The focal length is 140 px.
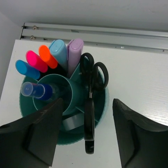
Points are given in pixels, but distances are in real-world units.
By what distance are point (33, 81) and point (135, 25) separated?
265 mm

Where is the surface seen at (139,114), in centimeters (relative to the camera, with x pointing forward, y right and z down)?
(9.4, 3.9, 2.2)

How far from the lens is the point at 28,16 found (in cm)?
39.6

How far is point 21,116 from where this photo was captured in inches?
13.33

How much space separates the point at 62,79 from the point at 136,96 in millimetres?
157

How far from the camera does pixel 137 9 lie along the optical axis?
277 mm

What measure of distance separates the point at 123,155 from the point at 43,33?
0.367 metres

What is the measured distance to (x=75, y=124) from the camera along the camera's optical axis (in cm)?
21.9

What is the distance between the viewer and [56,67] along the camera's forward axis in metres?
0.205

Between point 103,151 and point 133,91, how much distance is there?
137mm

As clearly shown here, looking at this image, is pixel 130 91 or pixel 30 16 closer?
pixel 130 91

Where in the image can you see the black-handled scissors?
[92, 71]

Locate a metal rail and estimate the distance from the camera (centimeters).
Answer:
(119, 37), 31.8 centimeters

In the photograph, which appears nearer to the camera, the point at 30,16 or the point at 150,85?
the point at 150,85

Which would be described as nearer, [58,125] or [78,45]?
[58,125]

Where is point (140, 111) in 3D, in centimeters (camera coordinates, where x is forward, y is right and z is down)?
(26.5, 11.3, 5.5)

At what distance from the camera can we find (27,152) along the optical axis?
0.071 metres

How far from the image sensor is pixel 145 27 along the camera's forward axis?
0.320m

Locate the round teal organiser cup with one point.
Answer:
(100, 105)

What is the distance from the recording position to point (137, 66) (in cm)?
28.0
